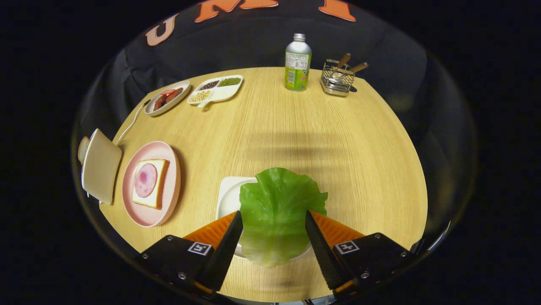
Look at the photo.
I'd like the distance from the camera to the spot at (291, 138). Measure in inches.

~10.0 in

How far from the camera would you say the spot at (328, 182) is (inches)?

~8.3 in

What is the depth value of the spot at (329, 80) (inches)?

~11.7 in

